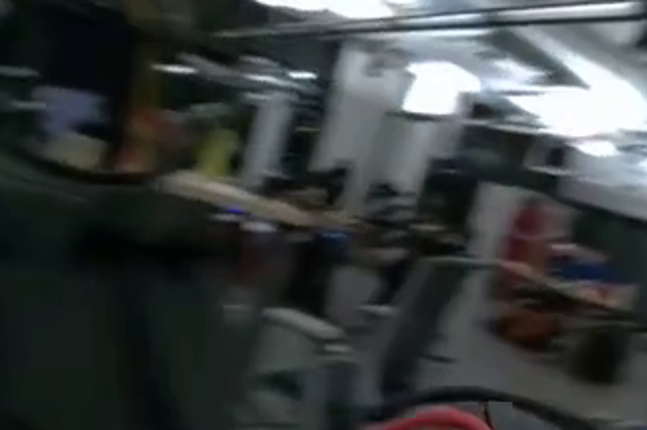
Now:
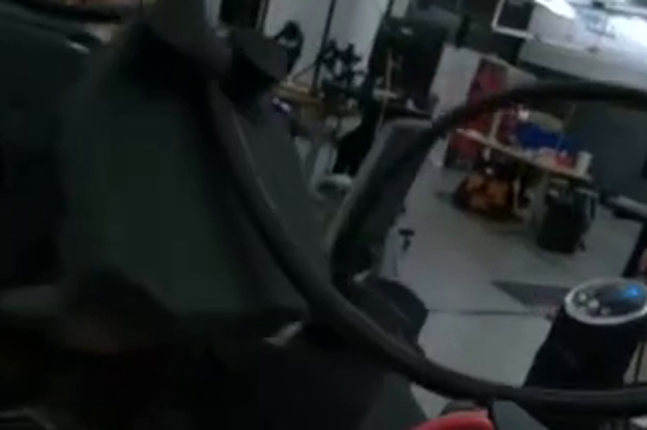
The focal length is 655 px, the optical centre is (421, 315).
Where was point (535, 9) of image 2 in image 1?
[571, 151]
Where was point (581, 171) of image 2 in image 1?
[621, 304]
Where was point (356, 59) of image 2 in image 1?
[404, 194]
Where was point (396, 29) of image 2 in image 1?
[440, 167]
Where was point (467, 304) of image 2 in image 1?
out of view
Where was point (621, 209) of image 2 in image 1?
out of view
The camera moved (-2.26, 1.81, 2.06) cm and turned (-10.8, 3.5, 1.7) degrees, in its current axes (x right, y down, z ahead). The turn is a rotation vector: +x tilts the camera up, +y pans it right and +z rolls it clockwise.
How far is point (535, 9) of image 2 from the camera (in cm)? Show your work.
Match in image 1: (571, 151)
Lens distortion: small
Without the rotation = (571, 151) rotated by (10.8, -3.5, -1.7) degrees = (531, 10)
Shift in x = 531 - 535 = -4 px, too small to triangulate
Depth ≈ 514.1 cm
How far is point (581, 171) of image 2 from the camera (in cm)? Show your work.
Match in image 1: (621, 304)
Lens distortion: small
Without the rotation = (621, 304) rotated by (10.8, -3.5, -1.7) degrees = (580, 174)
Shift in y = 174 - 171 = 3 px, too small to triangulate
Depth ≈ 548.6 cm
